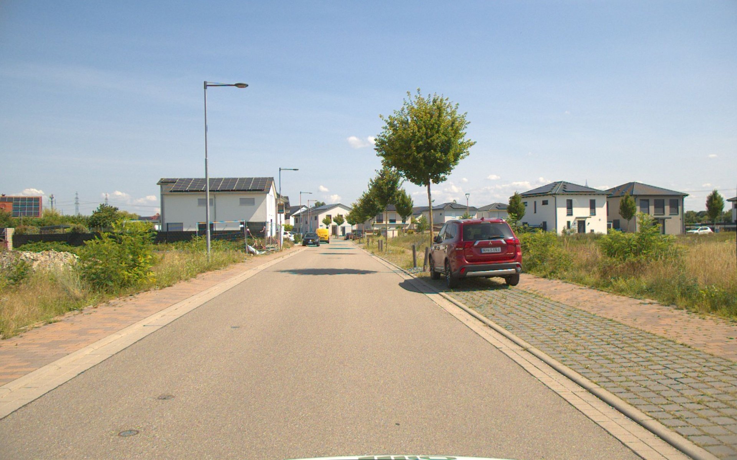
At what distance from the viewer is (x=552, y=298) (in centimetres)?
1261

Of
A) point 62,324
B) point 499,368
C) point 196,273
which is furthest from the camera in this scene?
point 196,273

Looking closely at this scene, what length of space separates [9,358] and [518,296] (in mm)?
9411

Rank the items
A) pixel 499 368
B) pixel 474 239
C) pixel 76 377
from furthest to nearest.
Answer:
pixel 474 239
pixel 499 368
pixel 76 377

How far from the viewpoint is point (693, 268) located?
12193mm

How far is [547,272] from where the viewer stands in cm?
1786

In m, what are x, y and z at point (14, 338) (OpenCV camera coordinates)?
(-4.97, 1.48, 8.56)

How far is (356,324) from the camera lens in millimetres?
9872

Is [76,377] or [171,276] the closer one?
[76,377]

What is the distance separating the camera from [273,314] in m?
11.1

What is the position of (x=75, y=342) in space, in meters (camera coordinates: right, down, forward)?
(-3.99, 1.48, 8.27)

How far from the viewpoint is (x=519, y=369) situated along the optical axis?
680 centimetres

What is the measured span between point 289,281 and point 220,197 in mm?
52189

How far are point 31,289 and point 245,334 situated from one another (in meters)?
7.15

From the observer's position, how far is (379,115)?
70.6 ft

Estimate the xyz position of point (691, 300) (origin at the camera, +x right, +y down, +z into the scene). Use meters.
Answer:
(5.53, 1.24, 10.81)

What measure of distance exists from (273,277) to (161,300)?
6551 millimetres

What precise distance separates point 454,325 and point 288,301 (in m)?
4.41

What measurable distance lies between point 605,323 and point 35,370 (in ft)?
25.1

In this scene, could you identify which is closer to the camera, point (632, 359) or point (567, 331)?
point (632, 359)

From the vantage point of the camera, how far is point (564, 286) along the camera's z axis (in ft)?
48.4

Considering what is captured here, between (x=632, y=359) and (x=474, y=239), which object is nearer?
(x=632, y=359)

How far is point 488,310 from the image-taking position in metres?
11.3
